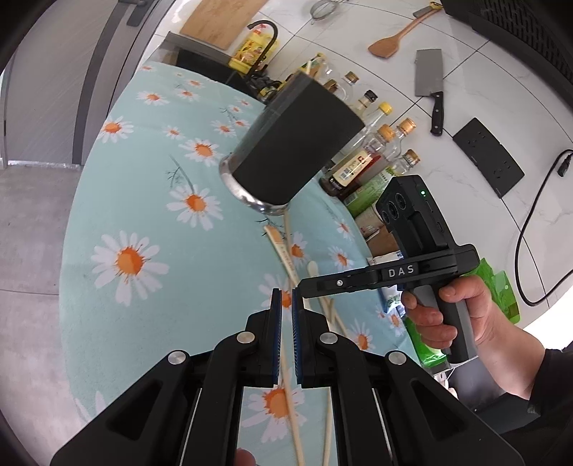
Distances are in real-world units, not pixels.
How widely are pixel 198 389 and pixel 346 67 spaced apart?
2.727 feet

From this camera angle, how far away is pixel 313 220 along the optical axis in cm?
35.9

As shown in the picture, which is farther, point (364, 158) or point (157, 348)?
point (364, 158)

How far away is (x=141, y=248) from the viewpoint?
14.8cm

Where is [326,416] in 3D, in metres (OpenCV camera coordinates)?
(0.037, 0.168, 0.160)

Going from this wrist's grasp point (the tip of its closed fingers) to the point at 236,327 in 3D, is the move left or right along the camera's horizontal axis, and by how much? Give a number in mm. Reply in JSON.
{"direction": "left", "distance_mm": 42}

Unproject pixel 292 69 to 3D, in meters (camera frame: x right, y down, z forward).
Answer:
(0.018, -0.731, 0.739)

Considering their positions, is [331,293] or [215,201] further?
[215,201]

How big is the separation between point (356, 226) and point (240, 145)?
0.972ft

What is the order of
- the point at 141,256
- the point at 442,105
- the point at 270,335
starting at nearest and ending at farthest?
the point at 270,335 < the point at 141,256 < the point at 442,105

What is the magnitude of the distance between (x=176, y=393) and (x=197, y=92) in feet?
1.726

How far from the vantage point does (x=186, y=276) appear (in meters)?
0.164

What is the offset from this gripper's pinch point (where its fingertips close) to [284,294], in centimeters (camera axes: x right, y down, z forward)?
(-0.3, 2.2, 9.4)

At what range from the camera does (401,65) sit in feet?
1.383

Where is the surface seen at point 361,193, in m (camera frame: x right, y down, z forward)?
(0.162, -0.102, 0.461)

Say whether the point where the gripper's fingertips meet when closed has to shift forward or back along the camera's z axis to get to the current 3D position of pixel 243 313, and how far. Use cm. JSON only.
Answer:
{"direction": "forward", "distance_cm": 5.0}

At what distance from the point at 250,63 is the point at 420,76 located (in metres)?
0.756

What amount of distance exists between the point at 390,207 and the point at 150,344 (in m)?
0.258

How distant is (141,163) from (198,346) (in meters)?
0.191

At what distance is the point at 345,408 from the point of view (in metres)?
0.048

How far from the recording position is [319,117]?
0.200 meters

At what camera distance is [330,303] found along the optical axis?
9.90 inches

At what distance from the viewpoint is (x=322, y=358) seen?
75mm

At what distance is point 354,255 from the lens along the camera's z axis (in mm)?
389

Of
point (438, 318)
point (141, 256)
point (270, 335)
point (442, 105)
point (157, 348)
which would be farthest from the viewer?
point (442, 105)

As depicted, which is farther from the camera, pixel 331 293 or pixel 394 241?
pixel 394 241

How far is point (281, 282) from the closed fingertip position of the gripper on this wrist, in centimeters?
10.3
